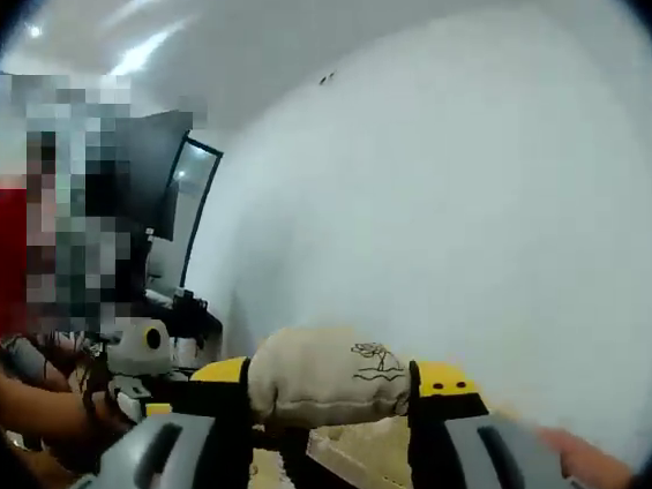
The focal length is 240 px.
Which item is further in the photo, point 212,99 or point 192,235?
point 192,235

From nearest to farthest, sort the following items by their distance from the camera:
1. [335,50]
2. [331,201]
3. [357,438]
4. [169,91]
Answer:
[357,438]
[331,201]
[335,50]
[169,91]

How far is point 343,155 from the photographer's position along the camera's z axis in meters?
0.951

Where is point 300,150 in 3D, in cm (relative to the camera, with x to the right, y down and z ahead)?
(-13.4, -48.9, 119.8)

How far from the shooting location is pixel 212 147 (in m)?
2.268

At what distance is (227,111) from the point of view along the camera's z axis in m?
1.796

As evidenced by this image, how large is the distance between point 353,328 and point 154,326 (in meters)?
0.581

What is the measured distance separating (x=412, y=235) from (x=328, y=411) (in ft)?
2.067

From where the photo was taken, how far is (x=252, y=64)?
1266mm

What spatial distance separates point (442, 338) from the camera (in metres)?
0.507

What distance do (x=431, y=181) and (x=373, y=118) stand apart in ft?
1.404

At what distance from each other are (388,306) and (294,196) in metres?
0.685

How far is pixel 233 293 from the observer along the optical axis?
50.40 inches

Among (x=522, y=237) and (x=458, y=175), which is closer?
(x=522, y=237)

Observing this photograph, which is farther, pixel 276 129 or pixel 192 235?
pixel 192 235

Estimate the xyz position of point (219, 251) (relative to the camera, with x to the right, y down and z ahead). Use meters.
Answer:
(-0.744, 0.049, 1.595)

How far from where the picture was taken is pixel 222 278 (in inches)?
56.86

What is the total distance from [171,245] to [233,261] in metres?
1.255

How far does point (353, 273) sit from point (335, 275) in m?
0.077

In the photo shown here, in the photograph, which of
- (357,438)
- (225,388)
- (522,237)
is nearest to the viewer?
(225,388)

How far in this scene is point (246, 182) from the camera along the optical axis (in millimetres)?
1578

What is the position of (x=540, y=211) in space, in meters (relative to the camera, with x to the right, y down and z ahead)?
(0.504, -0.082, 0.404)

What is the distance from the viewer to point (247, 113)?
1.831 m
